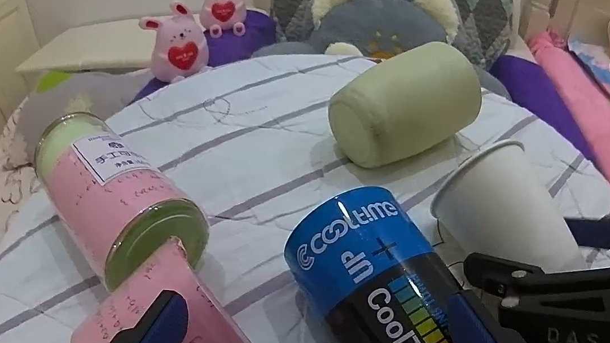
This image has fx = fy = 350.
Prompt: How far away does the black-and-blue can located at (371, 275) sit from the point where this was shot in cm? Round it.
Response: 13 cm.

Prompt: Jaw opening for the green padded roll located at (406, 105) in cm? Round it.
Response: 7 cm.

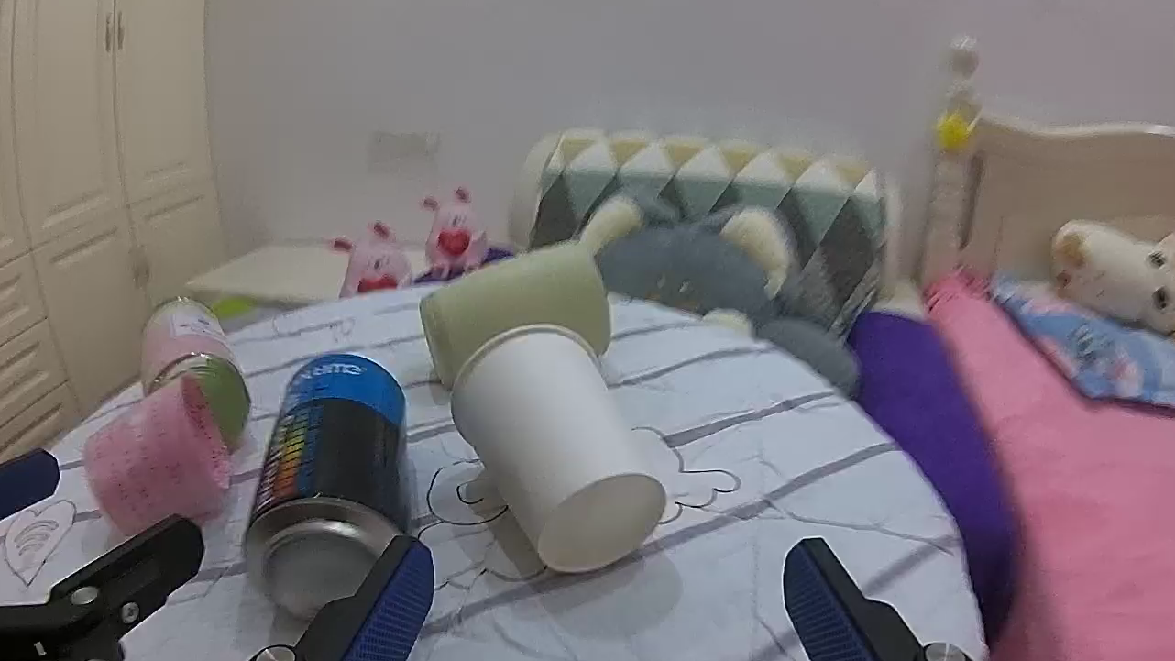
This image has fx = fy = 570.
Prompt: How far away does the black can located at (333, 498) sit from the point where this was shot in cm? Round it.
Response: 17 cm.

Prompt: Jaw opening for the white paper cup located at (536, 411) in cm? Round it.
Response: 6 cm.

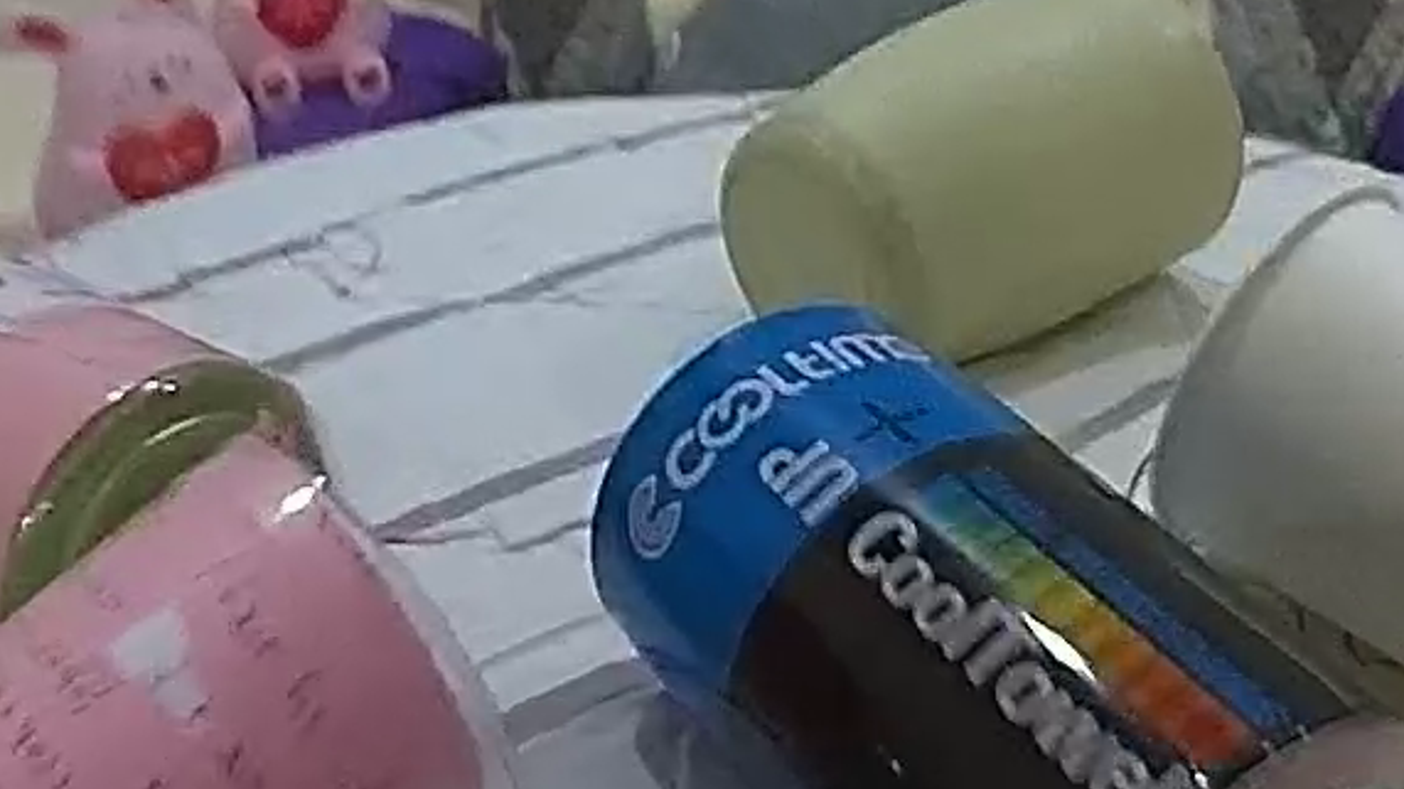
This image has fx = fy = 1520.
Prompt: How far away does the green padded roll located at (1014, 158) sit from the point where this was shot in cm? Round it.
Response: 30 cm.

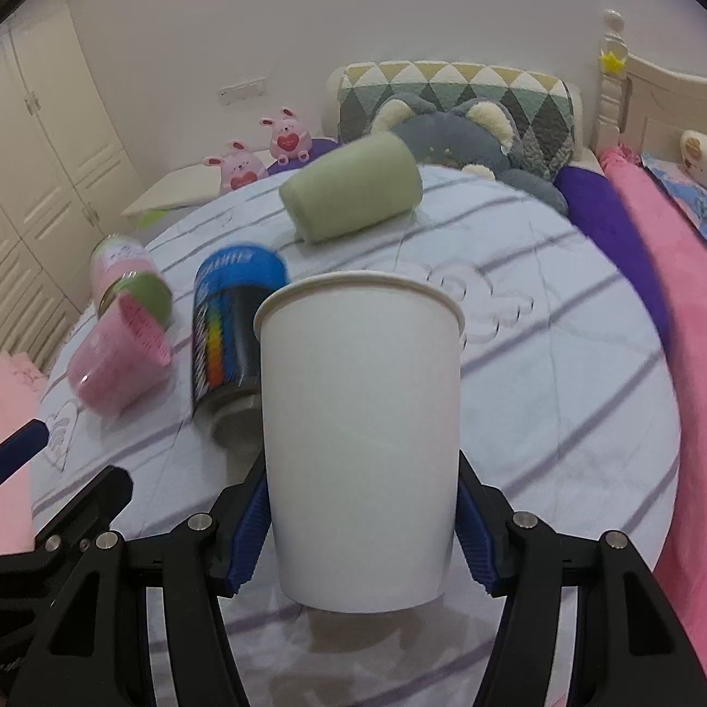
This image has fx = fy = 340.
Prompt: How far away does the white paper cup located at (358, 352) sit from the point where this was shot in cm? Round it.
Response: 8 cm.

